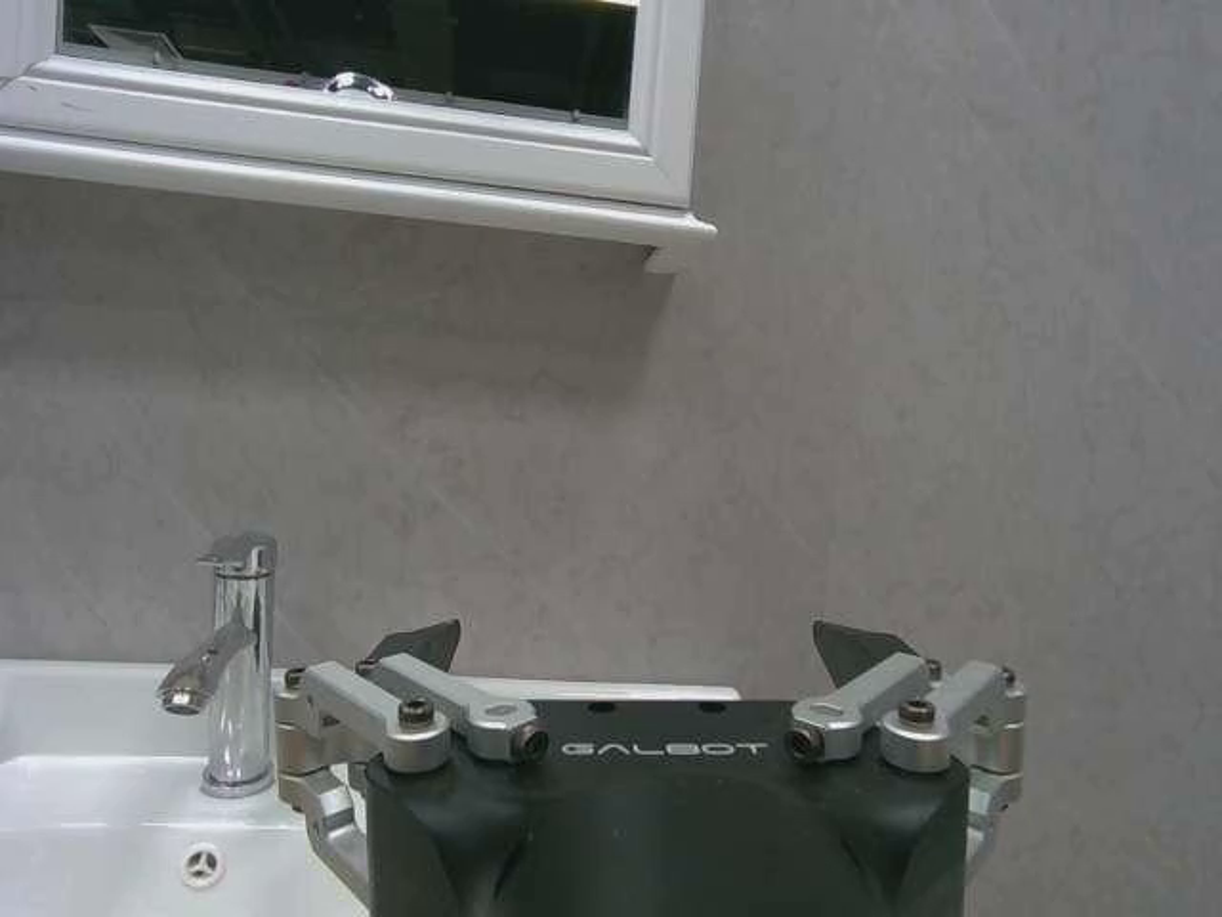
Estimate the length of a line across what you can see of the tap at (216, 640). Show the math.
Actual span ≈ 19.3 cm
Opposite edges: (215, 795), (217, 541)
Span in pixels = √((217 - 215)² + (795 - 541)²) = 254 px
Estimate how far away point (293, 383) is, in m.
0.620
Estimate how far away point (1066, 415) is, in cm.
71.1
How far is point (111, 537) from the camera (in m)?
0.608
